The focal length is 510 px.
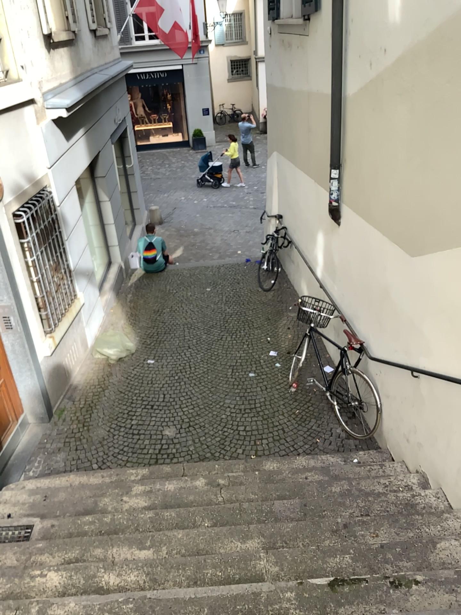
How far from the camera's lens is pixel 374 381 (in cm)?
475

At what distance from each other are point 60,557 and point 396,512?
2.12m

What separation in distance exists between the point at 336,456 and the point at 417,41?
327 cm

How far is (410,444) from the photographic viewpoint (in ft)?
13.0

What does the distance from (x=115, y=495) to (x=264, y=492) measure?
3.91 feet

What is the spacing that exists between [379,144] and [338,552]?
2.93 meters

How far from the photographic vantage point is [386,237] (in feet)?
13.5

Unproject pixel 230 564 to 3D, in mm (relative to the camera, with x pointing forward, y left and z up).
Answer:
(2838, -6, -1455)

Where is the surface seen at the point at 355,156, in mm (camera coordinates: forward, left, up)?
(4656, -1140, 1309)

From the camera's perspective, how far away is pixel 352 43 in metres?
4.43

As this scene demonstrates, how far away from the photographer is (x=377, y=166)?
13.6ft

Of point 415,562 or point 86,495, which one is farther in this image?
point 86,495

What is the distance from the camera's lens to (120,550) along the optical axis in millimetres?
3160

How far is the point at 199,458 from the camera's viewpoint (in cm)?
489

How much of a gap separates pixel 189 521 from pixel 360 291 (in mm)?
2601

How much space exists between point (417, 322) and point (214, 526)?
201 cm

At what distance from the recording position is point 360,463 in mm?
4277

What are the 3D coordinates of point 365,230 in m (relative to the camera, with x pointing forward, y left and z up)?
(4.60, -1.21, 0.63)

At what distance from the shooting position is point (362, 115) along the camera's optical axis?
4.36 metres
